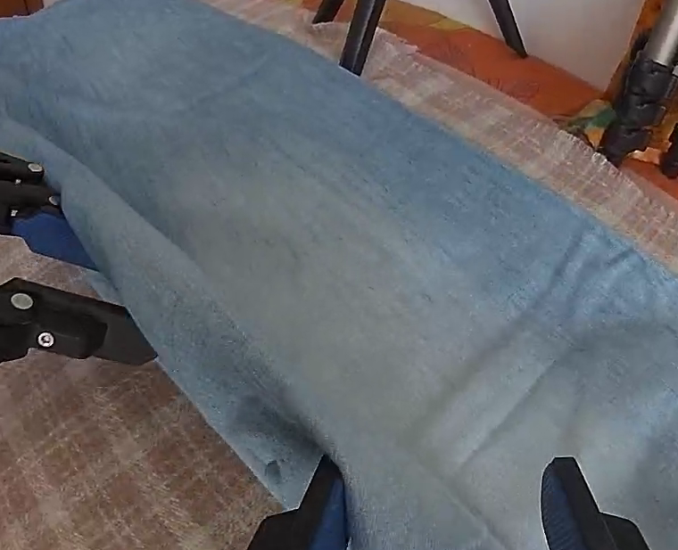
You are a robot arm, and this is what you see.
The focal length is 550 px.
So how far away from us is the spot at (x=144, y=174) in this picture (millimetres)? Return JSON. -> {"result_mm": 287}
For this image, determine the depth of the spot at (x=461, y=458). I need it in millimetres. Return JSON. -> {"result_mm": 180}
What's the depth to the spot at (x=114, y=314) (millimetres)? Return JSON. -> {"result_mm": 162}
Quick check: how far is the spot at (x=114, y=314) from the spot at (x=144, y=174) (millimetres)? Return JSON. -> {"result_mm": 146}
